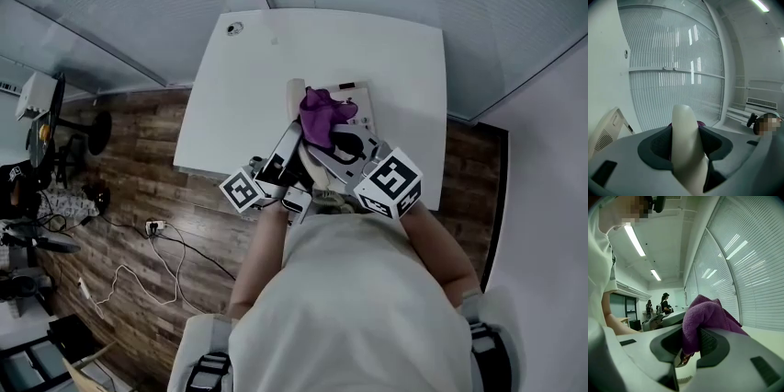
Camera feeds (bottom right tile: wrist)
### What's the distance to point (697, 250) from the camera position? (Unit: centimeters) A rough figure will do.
133 centimeters

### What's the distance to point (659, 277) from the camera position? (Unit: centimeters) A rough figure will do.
352 centimeters

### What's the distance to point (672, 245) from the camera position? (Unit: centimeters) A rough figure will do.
212 centimeters

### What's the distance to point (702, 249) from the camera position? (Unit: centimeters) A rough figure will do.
110 centimeters

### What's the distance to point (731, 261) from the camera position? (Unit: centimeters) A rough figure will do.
47 centimeters

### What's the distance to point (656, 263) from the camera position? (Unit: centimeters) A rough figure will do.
300 centimeters

